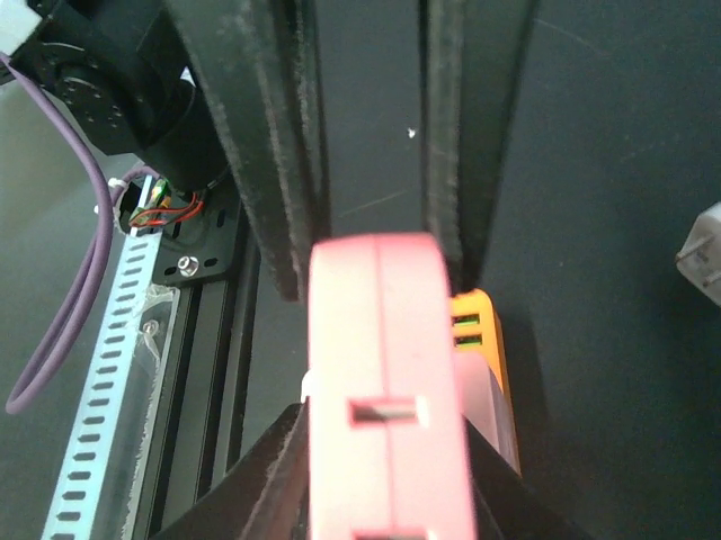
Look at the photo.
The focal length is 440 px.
Which image half, right or left, should the arm drop a lid in so it shares a side with the orange strip located at (483,339)?
=> Right.
With two side-by-side cameras at this spot, which would have the bigger pixel offset between views: the orange strip located at (483,339) or the plug located at (389,384)?
=> The plug.
To make the orange strip located at (483,339) as far from the camera as the plug located at (389,384), which way would the orange strip located at (483,339) need to move, away from the camera or toward the camera?
=> Toward the camera.
If the right side of the image is trimmed away right up to the gripper, is the orange strip located at (483,339) removed?
=> Yes.
